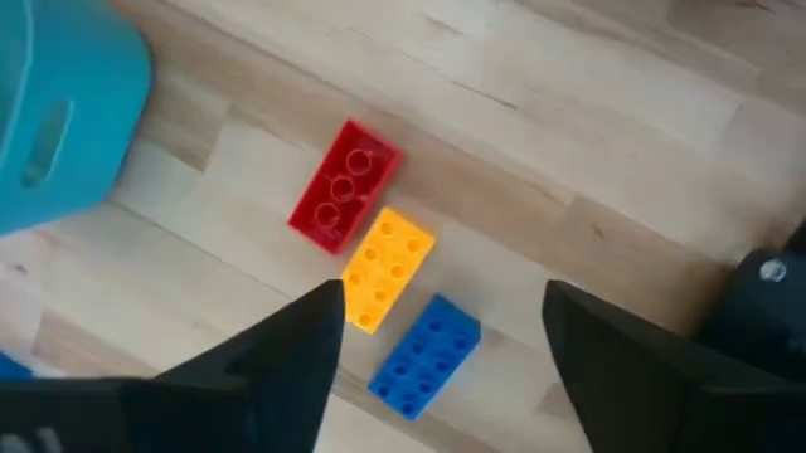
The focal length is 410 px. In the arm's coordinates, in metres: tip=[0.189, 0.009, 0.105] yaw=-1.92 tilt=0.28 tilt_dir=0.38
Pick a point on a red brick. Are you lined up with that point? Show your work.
Red brick: pixel (343, 188)
Spot straight below the gripper: (469, 228)
Error right in the picture ~ -0.068 m
Error up in the picture ~ 0.022 m
Picture right, in the arm's axes = (cos(yaw), sin(yaw)) = (cos(-1.92), sin(-1.92)) = (-0.342, -0.940)
Picture up, in the arm's axes = (-sin(yaw), cos(yaw)) = (0.940, -0.342)
Move = error right * picture right + error up * picture up = -0.068 * (-0.342, -0.940) + 0.022 * (0.940, -0.342) = (0.044, 0.056) m
Target = tip + move = (0.189, 0.009) + (0.044, 0.056) = (0.233, 0.065) m
Length of the move = sqrt(0.044**2 + 0.056**2) = 0.071 m
Lined up (within 0.02 m)? 0.071 >= 0.02, so no
